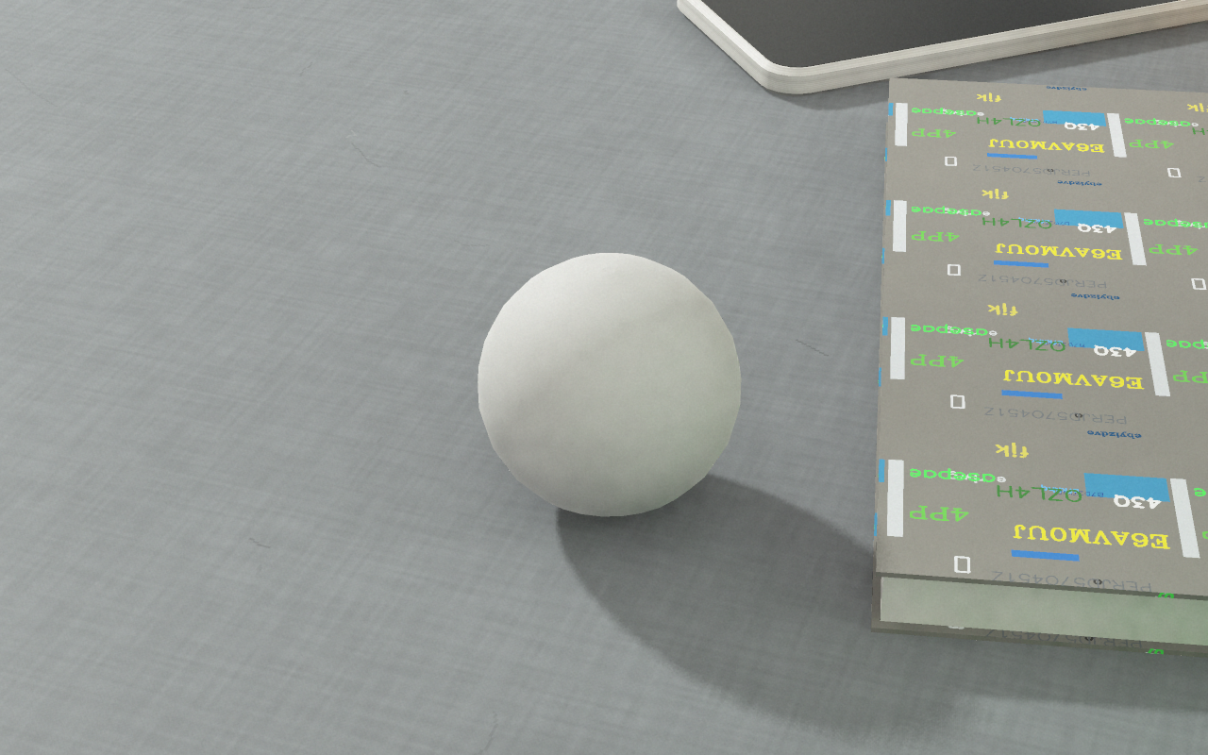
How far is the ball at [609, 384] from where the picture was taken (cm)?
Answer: 36.0 centimetres.
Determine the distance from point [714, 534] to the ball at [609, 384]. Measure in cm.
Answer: Just about 4.3 centimetres.
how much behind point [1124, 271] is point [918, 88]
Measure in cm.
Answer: 7.6 centimetres, approximately.
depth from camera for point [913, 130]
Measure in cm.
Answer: It's roughly 49.6 centimetres from the lens.
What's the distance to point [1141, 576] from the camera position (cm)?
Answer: Roughly 35.4 centimetres from the viewpoint.
